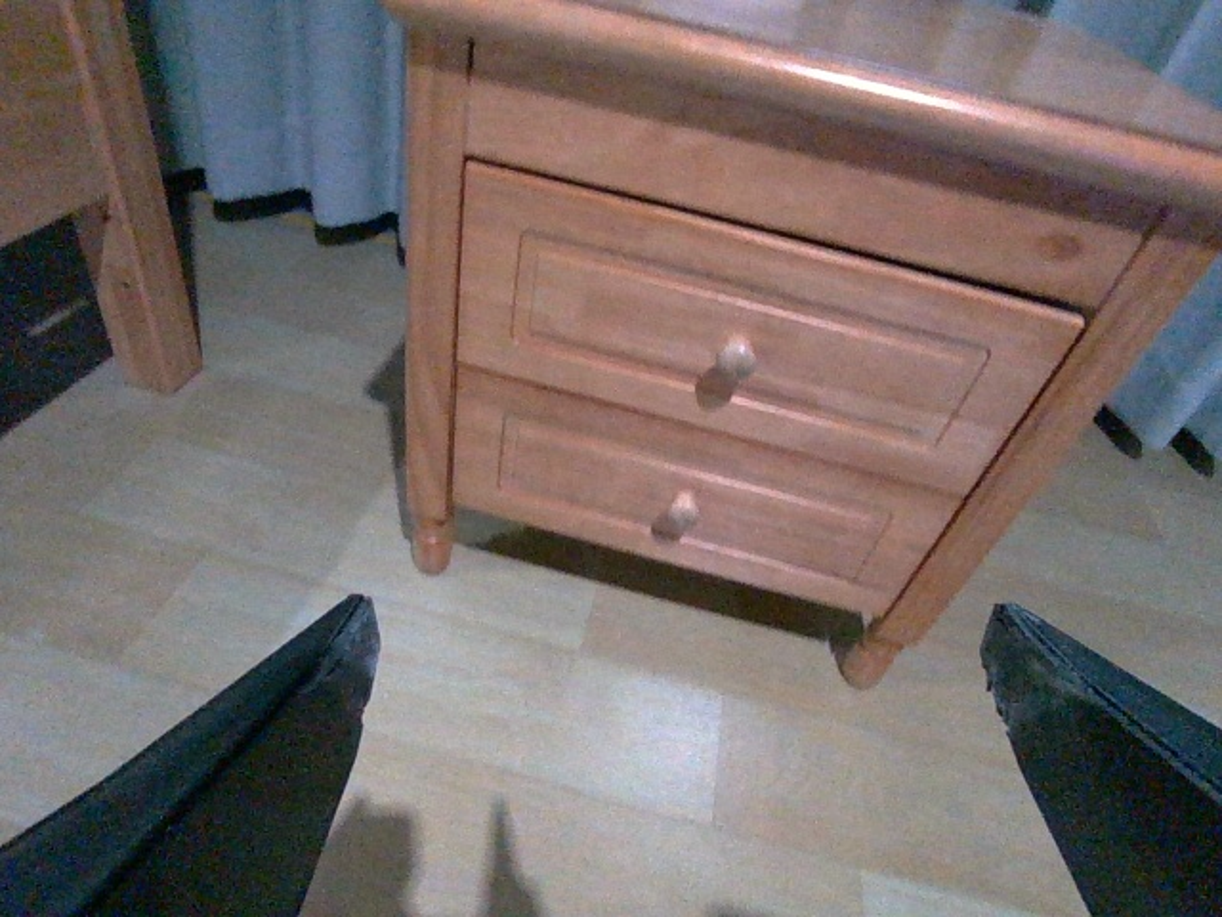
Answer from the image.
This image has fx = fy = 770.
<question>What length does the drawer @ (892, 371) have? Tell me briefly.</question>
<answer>I'd put the drawer @ (892, 371) at 35.5 centimeters.</answer>
